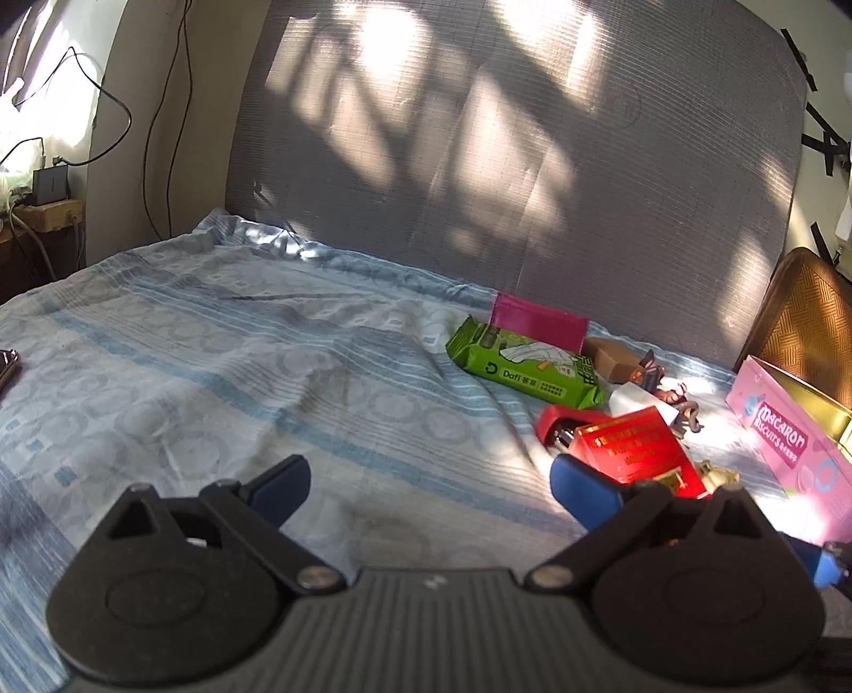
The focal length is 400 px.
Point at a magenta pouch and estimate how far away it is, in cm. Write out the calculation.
Position in the image: (538, 323)
Endpoints: (492, 309), (585, 336)
Apparent size = sqrt((585 - 492)^2 + (336 - 309)^2) = 97 px
Physical size: about 9.7 cm
Distance = focal length * physical size / apparent size = 400 * 9.7 / 97 = 40.0 cm
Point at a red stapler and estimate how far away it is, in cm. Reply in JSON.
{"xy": [559, 424], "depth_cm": 23.9}
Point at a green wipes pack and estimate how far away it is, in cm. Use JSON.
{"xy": [525, 368], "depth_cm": 29.5}
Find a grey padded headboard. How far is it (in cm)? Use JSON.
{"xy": [506, 160], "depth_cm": 41.1}
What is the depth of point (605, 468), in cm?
18.0
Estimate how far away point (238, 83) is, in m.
0.393
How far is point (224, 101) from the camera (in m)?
0.406
